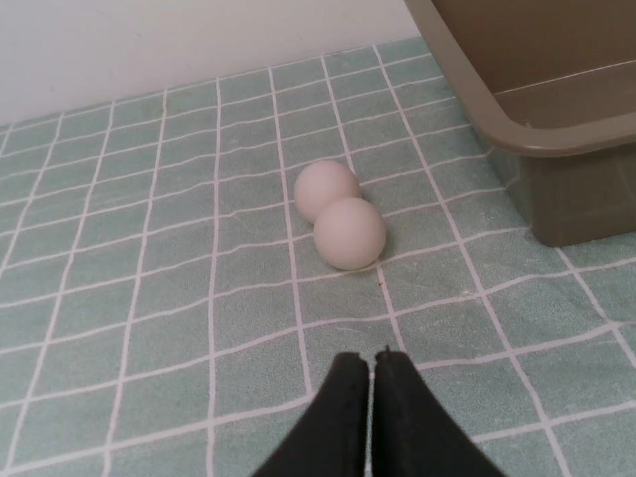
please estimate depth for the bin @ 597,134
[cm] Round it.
24
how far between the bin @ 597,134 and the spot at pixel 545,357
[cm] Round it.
10
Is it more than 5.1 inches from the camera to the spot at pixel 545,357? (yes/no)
yes
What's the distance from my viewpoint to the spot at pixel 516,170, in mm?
295
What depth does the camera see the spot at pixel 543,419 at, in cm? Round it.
25
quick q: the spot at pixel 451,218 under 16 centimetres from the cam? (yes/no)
no
